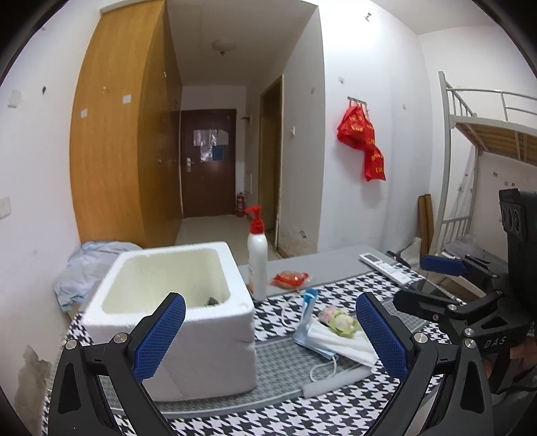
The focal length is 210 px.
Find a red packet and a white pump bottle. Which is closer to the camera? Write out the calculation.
Red packet: at (289, 279), depth ≈ 47.5 cm
White pump bottle: at (257, 261), depth ≈ 39.6 cm
Comparison: 39.6 < 47.5
Closer: white pump bottle
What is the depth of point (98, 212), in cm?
105.8
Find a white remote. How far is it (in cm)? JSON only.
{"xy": [386, 266], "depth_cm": 52.7}
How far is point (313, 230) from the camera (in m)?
1.605
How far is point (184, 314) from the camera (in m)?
0.102
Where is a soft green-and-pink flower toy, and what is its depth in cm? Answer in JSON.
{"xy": [341, 321], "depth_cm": 31.6}
